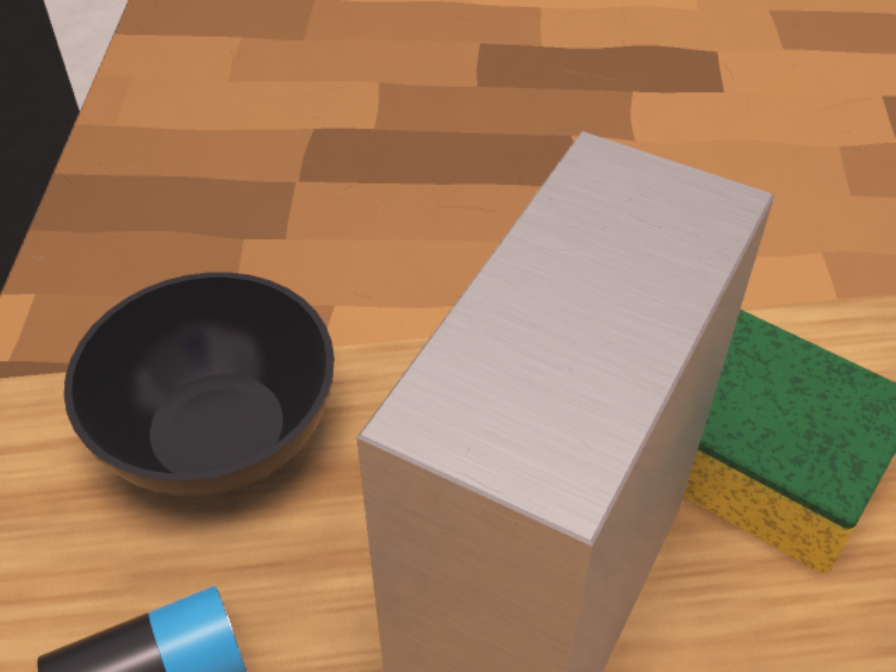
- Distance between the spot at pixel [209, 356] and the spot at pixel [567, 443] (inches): 10.0
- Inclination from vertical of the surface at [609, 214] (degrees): 90
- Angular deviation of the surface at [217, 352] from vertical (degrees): 43
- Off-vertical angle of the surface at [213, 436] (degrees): 90
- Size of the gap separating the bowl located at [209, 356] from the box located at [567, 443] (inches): 2.8
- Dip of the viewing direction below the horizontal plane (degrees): 49
